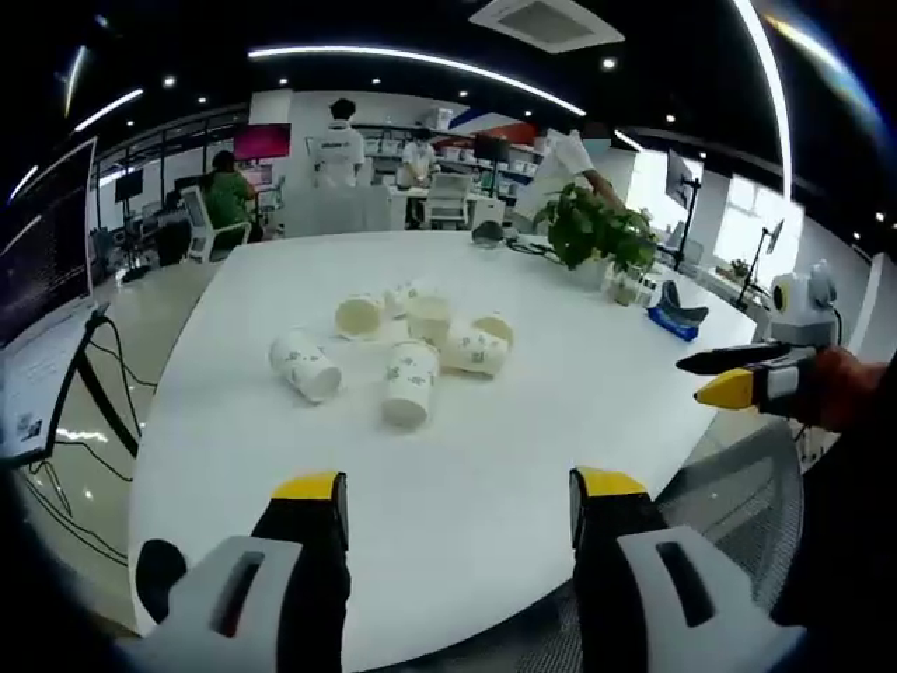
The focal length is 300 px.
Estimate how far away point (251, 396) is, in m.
0.329
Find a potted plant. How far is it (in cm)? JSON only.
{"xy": [593, 237], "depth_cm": 75.4}
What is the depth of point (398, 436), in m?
0.326
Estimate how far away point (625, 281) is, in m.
0.790
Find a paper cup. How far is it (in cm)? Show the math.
Location: (412, 370)
Edge pixels: (400, 424), (419, 341)
Apparent size = √((419 - 400)² + (424 - 341)²) = 85 px
Real size ≈ 10.4 cm
Depth = focal length · real size / apparent size = 300 · 10.4 / 85 = 36.7 cm
